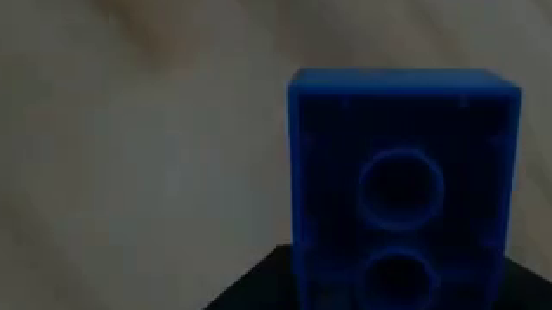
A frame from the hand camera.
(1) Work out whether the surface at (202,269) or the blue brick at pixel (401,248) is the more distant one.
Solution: the surface at (202,269)
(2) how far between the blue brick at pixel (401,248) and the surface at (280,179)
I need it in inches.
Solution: approximately 5.2 in
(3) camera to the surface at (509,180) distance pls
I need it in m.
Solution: approximately 0.075 m
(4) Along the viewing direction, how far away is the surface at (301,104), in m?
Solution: approximately 0.076 m
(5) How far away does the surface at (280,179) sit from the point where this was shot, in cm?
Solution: approximately 20.7 cm
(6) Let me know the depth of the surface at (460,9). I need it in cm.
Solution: approximately 19.4 cm
